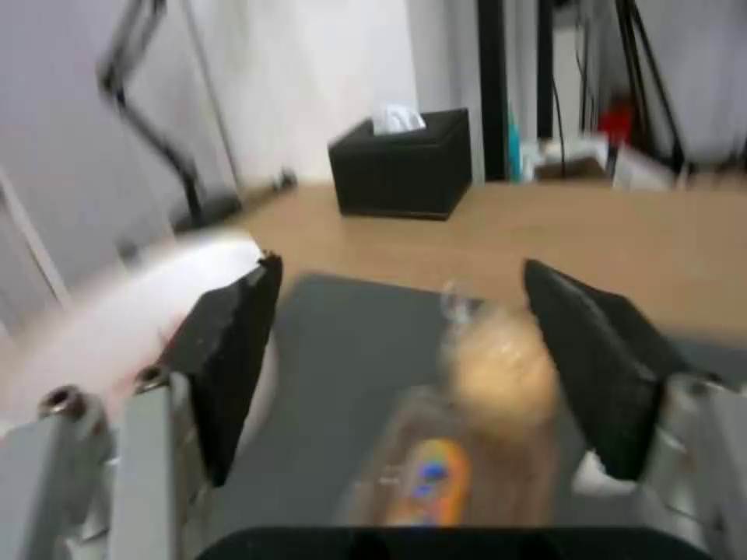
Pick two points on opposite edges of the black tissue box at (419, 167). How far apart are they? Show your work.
Actual size ≈ 22.1 cm
Edge pixels: (334, 178), (470, 162)
Size in the image = √((470 − 334)² + (178 − 162)²) = 137 px
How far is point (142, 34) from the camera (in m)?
0.69
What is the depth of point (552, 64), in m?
1.09
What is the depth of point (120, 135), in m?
0.97
